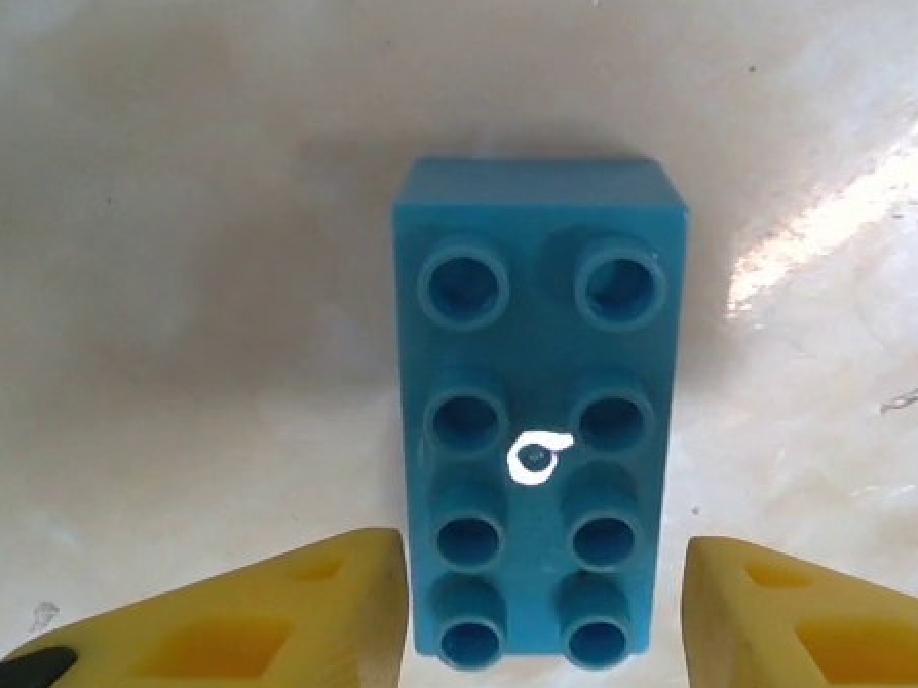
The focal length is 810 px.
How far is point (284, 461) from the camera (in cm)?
11.8
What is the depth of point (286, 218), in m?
0.104
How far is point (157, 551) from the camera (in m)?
0.123
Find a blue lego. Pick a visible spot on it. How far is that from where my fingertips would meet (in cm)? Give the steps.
Where the fingertips would meet: at (547, 572), depth ≈ 9.4 cm
Blue lego: at (539, 270), depth ≈ 8.6 cm
Ahead = object depth − fingertip depth = 8.6 − 9.4 = -0.8 cm
Right of the fingertips ≈ -0.1 cm
Down from the fingertips ≈ -3.5 cm
Distance = √(ahead² + right² + down²) = √((-0.8)² + (-0.1)² + (-3.5)²) = 3.6 cm
